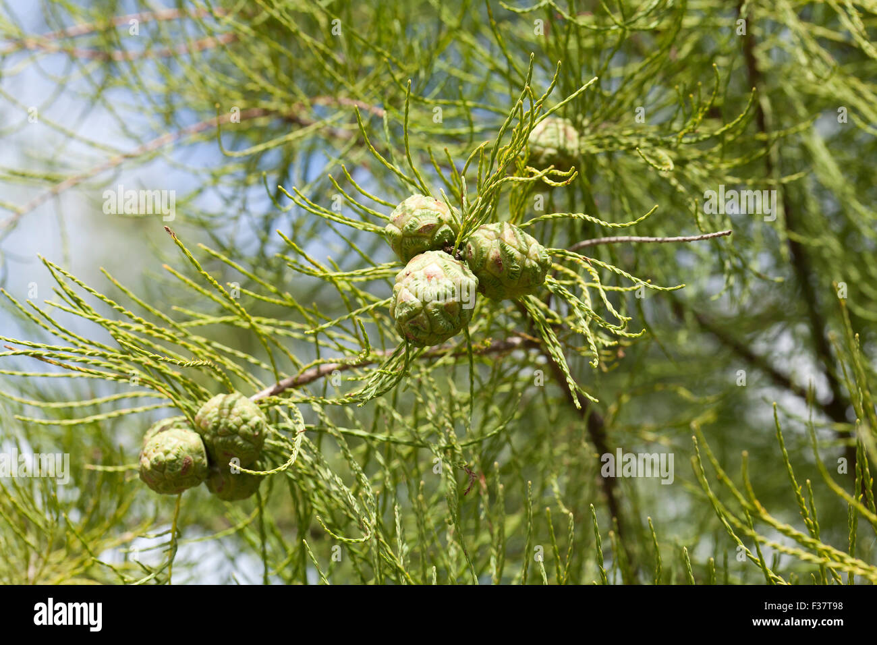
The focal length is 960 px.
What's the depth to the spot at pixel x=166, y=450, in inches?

10.6in

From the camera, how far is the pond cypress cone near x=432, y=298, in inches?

9.4in

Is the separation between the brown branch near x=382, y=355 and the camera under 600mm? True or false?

true

